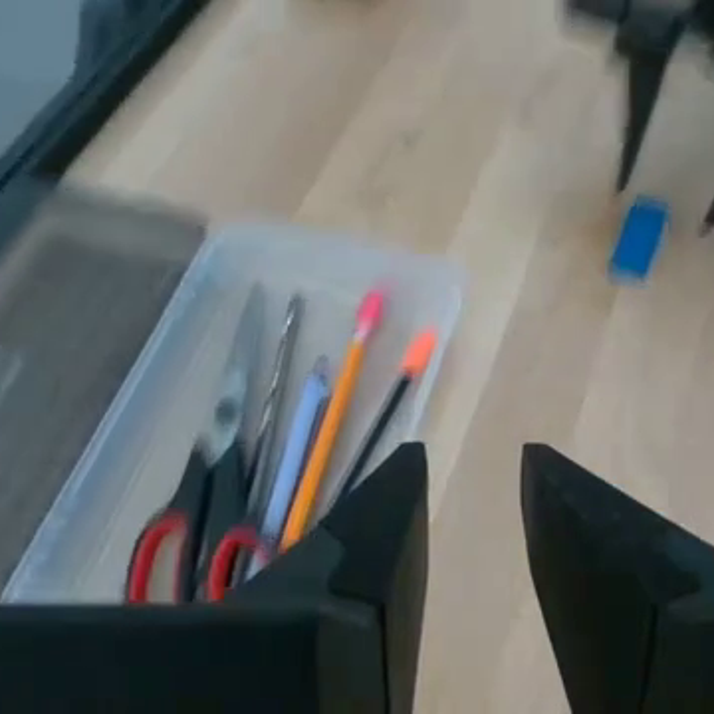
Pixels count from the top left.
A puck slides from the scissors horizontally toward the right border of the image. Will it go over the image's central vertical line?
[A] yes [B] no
[A] yes
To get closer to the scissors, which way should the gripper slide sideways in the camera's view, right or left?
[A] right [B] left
[B] left
